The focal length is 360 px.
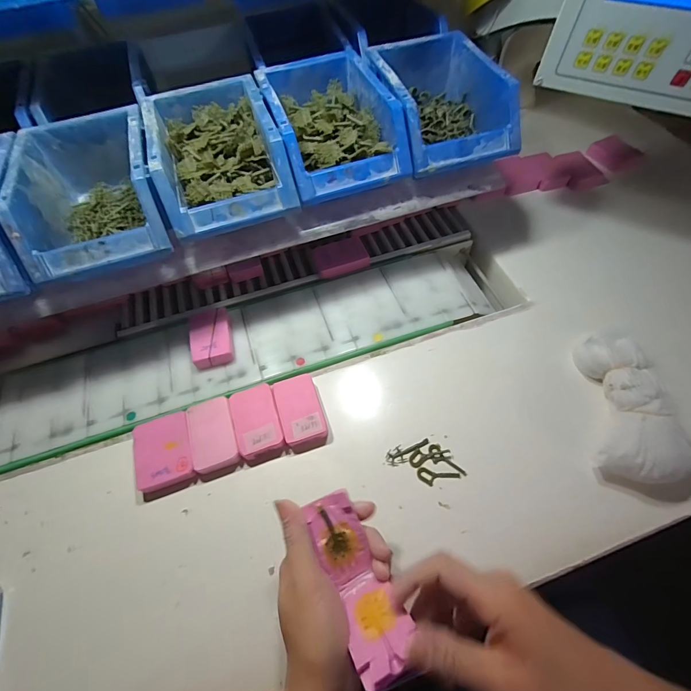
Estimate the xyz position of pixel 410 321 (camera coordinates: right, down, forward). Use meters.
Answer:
(0.078, -0.030, 0.438)

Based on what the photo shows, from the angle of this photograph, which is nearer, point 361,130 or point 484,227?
point 361,130

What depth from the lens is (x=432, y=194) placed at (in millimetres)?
412

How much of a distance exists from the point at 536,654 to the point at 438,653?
0.055 metres

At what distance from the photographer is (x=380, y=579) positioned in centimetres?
27.4

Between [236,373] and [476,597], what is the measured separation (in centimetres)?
30.7

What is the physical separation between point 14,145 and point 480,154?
474 mm

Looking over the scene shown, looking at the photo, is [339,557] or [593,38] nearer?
[339,557]

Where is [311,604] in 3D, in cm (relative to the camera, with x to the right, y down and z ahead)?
(-2.3, 17.3, 24.2)

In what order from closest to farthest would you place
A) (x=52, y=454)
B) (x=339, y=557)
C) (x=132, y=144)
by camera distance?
(x=339, y=557), (x=132, y=144), (x=52, y=454)

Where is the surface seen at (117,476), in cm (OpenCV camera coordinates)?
(-23.5, 13.5, 37.2)

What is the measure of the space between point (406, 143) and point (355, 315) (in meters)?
0.194

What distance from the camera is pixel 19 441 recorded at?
1.257ft

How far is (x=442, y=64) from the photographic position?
463 millimetres

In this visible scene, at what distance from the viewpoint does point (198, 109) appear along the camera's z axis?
40.5cm

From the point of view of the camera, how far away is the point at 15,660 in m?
0.293

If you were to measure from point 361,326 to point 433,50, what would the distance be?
353mm

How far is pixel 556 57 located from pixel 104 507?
642 mm

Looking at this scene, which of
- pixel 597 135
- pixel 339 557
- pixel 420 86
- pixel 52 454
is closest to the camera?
pixel 339 557

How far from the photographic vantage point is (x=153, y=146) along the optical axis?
0.342 m

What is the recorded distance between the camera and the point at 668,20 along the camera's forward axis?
317 millimetres

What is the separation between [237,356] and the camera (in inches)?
16.78

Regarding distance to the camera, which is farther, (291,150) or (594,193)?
(594,193)
